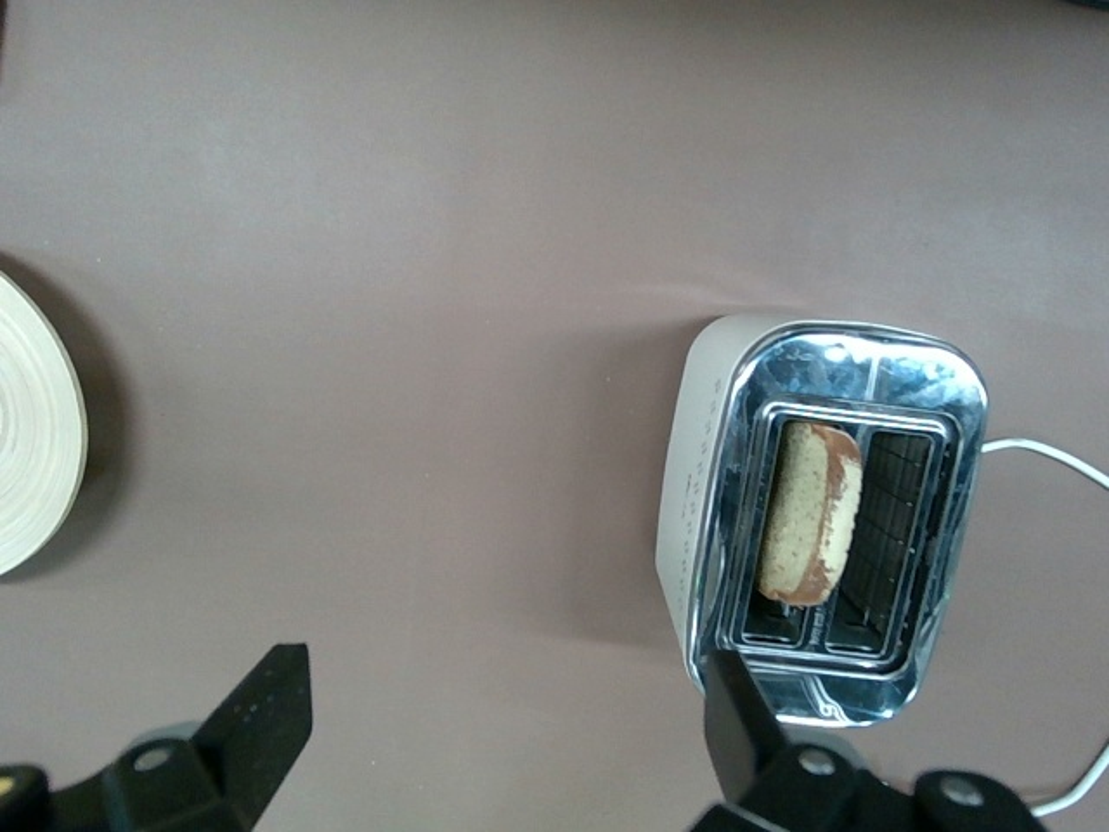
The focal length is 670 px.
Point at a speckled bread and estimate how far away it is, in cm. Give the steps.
Location: (811, 512)
Edges: (793, 605), (830, 427)
Apparent span = √((830 − 793)² + (605 − 427)²) = 182 px
Actual span ≈ 10.4 cm
Depth = focal length × actual span ÷ apparent span = 670 × 10.4 ÷ 182 = 38.3 cm
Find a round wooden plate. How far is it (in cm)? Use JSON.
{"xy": [32, 434], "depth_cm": 53.5}
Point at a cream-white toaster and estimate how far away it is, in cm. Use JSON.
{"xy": [704, 505], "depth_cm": 40.0}
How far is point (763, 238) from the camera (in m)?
0.534
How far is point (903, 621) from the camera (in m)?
0.410
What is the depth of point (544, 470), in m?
0.572
